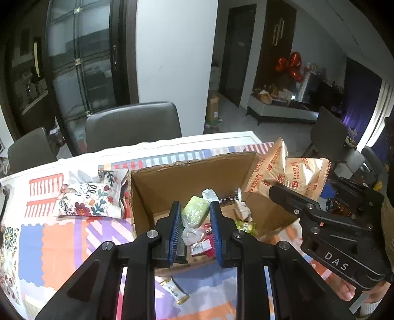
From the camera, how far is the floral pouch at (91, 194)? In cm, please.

The camera is 28.0cm from the floral pouch at (91, 194).

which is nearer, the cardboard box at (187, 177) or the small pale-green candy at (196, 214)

That would be the small pale-green candy.

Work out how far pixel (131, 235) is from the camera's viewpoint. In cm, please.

The camera is 28.5cm from pixel (131, 235).

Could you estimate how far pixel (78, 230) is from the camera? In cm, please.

Pixel (78, 230) sits about 26.4cm away.

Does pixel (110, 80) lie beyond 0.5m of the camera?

yes

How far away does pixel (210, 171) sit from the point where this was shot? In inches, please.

That's 10.6in.

